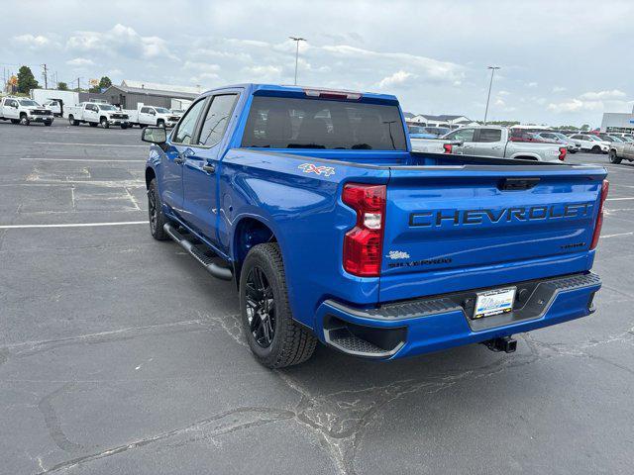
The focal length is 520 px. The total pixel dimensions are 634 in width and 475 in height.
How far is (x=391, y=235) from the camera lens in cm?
262

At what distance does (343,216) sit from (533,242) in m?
1.30

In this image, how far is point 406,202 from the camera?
262 cm

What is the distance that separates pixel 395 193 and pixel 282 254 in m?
0.90

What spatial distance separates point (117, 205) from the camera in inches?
371

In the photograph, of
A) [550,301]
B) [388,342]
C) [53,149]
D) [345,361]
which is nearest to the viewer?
[388,342]

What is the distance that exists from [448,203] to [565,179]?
1006 mm

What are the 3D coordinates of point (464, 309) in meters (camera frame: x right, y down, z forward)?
(0.84, 0.41, 2.97)

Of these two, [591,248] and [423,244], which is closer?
[423,244]

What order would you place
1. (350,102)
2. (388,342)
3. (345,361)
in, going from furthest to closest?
(350,102)
(345,361)
(388,342)

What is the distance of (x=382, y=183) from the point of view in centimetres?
257

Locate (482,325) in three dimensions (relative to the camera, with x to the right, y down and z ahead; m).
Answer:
(0.97, 0.51, 3.03)

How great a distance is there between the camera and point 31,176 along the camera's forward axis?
12203 mm

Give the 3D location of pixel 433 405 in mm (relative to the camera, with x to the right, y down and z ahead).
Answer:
(739, 1066, 3291)

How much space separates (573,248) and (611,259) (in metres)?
4.51

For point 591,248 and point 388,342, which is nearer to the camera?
point 388,342

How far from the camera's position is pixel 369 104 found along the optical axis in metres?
4.88

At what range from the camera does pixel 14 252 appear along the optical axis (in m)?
6.05

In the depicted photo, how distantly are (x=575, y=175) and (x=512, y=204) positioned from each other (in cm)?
61

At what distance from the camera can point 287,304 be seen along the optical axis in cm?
320

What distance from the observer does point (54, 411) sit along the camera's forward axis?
119 inches

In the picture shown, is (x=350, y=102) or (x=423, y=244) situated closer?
(x=423, y=244)

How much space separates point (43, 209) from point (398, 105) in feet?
21.2
